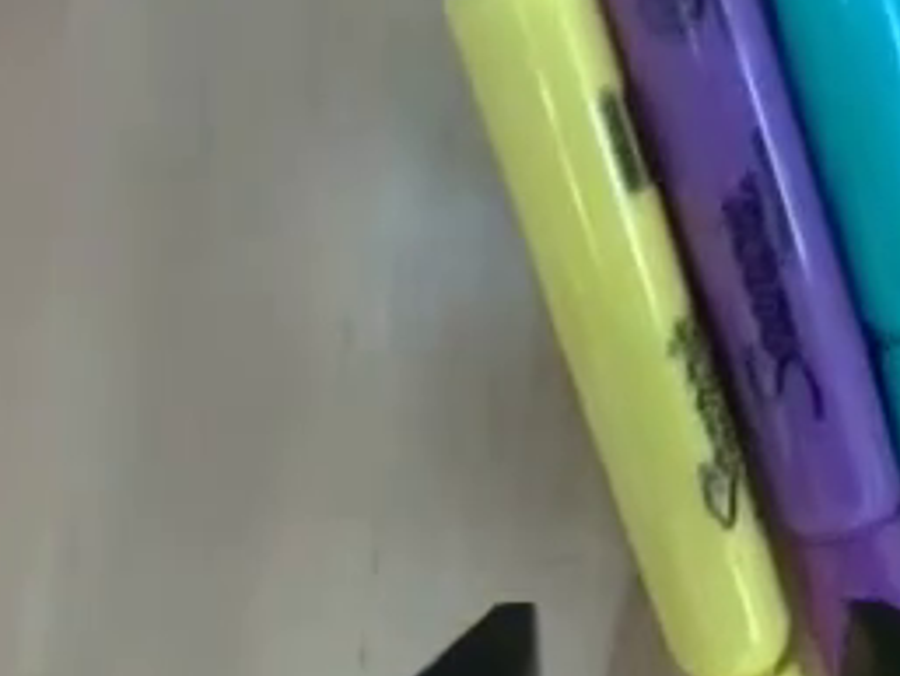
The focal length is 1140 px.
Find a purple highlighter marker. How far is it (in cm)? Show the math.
Pixel: (754, 232)
Edges: (689, 260), (826, 217)
Size in pixels = sqrt((826 - 689)**2 + (260 - 217)**2) = 144 px
Physical size ~ 1.7 cm
Depth = focal length * physical size / size in pixels = 1140 * 1.7 / 144 = 13.5 cm
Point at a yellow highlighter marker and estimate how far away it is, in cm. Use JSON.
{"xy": [646, 390], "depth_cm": 13.8}
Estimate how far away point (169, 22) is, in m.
0.146
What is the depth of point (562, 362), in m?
0.153
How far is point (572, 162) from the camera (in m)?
0.133
